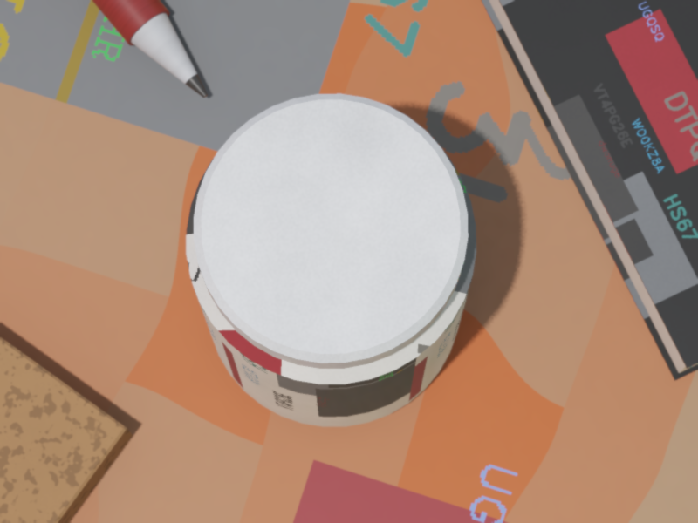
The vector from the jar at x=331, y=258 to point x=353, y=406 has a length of 3.1 in.
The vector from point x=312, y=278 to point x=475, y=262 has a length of 5.3 in.
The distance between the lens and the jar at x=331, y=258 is 25.6 in.
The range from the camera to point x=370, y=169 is 25.7 in.
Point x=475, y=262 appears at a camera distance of 30.5 in.
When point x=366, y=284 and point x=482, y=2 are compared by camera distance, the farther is point x=482, y=2.
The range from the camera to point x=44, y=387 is 29.4 in.
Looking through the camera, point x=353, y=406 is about 28.2 in away.
